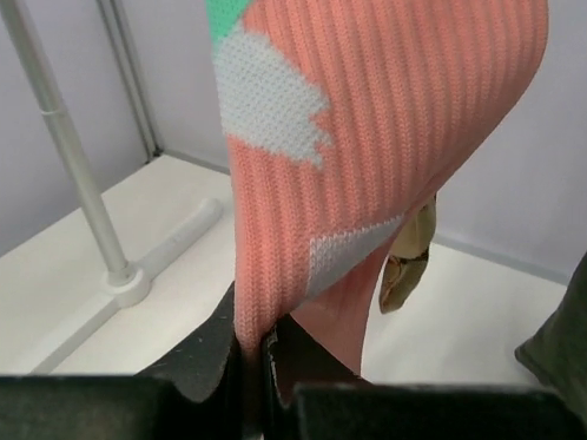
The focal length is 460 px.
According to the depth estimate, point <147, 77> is 32.6 inches from the camera.
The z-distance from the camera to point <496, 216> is 22.7 inches.
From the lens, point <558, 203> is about 20.7 inches away.
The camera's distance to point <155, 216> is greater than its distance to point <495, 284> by 6.8 inches.
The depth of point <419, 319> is 20.2 inches.
